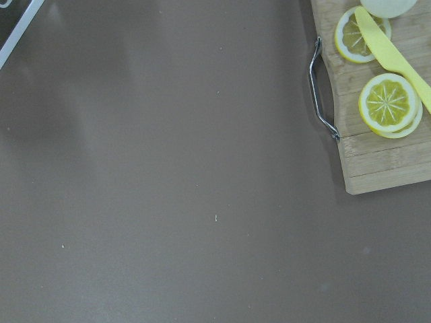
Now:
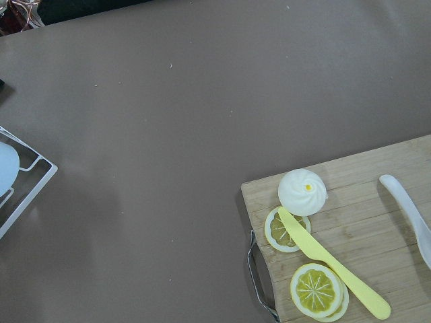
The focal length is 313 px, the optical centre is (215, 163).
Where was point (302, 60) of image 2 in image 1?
out of view
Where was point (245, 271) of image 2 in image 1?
[304, 85]
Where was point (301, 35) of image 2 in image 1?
out of view
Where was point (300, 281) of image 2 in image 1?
[371, 92]
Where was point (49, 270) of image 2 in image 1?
[80, 76]
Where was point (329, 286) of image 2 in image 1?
[404, 99]
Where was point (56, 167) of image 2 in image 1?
out of view
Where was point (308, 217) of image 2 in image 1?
[390, 22]
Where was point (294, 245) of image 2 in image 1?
[369, 53]
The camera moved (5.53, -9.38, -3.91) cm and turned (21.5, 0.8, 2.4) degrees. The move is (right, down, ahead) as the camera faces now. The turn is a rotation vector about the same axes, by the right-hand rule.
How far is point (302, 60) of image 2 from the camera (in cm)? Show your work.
Match in image 1: out of view, so can't triangulate
Estimated depth: about 48.6 cm
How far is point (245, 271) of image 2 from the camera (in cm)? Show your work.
Match in image 1: (304, 85)
Lens distortion: small
Without the rotation = (304, 85) rotated by (-21.5, -0.8, -2.4) degrees = (296, 201)
Shift in y = 201 - 271 = -70 px
Pixels from centre = 201 - 163 = 38 px
Depth = (focal length * move down - pixels from centre * move ahead) / shift = (313 * (-9.38) - 38 * (-3.91)) / (-70) = (-2935.94 - (-148.58)) / (-70) = -2787.36 / (-70) = 39.8 cm
